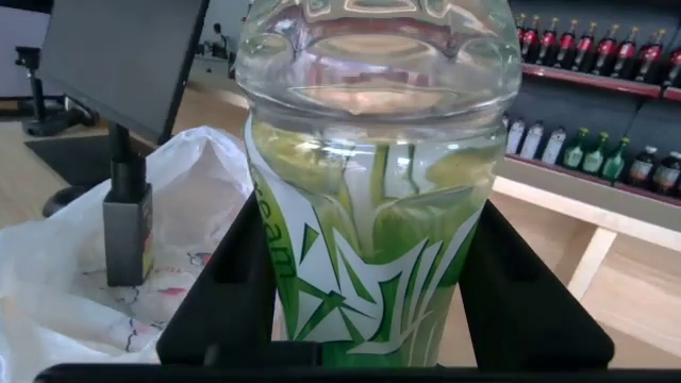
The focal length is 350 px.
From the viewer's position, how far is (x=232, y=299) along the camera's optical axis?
0.239 feet

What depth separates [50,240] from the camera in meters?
0.344

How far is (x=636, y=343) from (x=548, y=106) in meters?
1.272

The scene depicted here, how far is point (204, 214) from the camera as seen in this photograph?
48.8 cm

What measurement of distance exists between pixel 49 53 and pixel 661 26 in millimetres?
1894

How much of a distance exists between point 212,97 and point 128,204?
0.315m

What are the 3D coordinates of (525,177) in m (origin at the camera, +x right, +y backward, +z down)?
(0.225, -0.414, -0.017)

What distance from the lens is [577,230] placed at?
0.416 metres

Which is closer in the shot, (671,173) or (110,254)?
(110,254)

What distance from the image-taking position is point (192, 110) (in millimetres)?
717

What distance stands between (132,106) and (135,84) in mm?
36

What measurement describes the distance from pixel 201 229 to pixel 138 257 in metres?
0.116

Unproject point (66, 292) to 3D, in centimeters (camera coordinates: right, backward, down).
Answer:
(-25.3, -32.3, 9.4)

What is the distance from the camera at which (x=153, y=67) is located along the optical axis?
51.9cm

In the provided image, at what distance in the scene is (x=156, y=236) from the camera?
440 mm

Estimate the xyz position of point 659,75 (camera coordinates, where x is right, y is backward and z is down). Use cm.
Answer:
(117.6, -125.8, -42.7)

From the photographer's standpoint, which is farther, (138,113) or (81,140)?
(81,140)

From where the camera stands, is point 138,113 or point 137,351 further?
point 138,113

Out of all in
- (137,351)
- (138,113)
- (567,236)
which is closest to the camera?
(137,351)

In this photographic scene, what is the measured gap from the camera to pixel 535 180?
41.5cm

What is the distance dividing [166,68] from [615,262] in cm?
65.7

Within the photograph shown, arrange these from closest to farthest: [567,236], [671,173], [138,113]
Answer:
1. [567,236]
2. [138,113]
3. [671,173]

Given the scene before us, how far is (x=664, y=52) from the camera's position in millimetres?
1247
